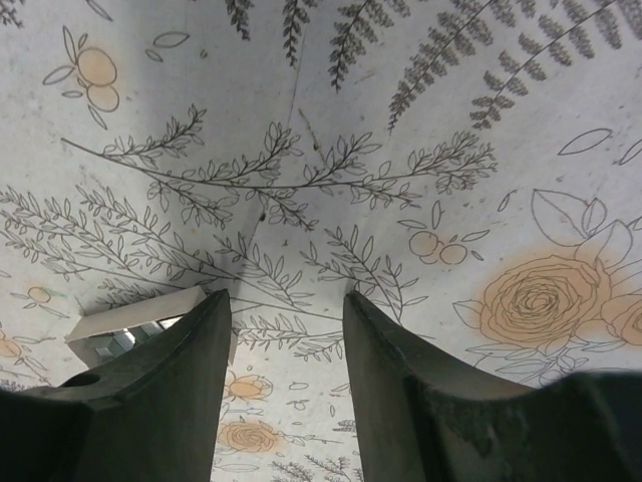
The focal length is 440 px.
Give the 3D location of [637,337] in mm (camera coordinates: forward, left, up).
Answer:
(160, -111, -34)

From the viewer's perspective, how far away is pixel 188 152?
12.2 centimetres

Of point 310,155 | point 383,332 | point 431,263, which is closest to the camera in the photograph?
point 383,332

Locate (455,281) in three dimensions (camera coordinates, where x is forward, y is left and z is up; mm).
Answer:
(147, -44, -14)

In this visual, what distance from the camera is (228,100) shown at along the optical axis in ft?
0.37

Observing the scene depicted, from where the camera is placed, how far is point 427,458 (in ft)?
0.20

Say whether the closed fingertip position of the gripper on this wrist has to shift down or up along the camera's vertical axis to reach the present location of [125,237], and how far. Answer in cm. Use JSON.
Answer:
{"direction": "up", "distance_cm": 2.1}

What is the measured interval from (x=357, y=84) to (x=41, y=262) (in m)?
0.12

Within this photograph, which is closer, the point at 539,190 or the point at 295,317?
the point at 539,190

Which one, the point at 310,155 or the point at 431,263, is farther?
the point at 431,263

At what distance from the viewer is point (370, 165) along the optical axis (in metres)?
0.12

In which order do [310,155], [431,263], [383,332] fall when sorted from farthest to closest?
[431,263] > [310,155] > [383,332]

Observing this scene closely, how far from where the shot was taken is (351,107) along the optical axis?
4.49 inches

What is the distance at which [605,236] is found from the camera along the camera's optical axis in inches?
5.33

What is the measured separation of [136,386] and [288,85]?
79 mm

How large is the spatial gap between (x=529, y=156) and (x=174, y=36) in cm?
9.8

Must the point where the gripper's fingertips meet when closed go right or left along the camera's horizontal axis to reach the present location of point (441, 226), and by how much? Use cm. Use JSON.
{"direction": "right", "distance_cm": 4.9}

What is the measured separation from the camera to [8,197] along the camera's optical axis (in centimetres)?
13.1

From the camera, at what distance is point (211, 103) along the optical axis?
11.4cm

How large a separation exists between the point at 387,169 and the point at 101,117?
0.266ft

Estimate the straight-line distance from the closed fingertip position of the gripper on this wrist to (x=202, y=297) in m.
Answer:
0.03

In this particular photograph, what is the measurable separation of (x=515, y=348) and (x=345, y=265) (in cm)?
7.4

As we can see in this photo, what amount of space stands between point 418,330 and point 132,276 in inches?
4.12

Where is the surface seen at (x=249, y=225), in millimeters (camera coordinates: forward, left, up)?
(136, 23, 5)

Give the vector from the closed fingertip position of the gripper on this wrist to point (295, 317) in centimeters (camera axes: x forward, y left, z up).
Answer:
(1.0, -0.3, -0.8)

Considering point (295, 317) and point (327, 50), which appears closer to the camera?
point (327, 50)

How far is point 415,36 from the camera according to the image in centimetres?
10.4
